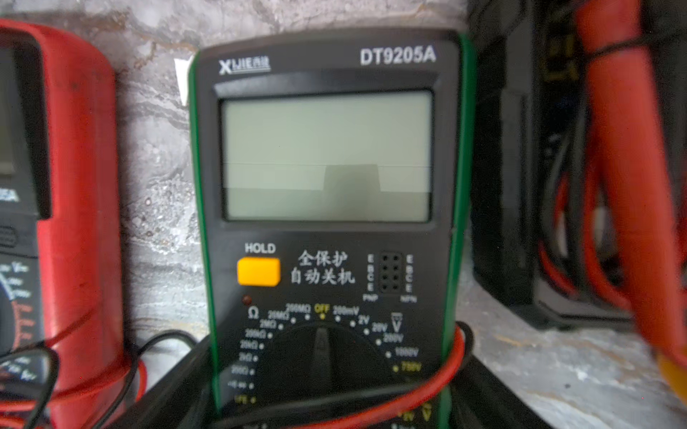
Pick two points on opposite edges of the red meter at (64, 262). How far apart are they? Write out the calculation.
True span ≈ 13.4 cm
Edge pixels: (64, 31), (64, 391)
Span in the image = 391 - 31 = 360 px
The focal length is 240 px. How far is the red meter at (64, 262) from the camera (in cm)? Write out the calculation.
Distance = focal length × true span / span in the image = 240 × 13.4 / 360 = 8.9 cm
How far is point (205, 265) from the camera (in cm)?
7.3
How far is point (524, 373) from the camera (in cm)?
10.0
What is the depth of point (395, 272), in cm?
6.6
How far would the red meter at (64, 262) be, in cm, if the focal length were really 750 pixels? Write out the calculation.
Distance = focal length × true span / span in the image = 750 × 13.4 / 360 = 27.9 cm
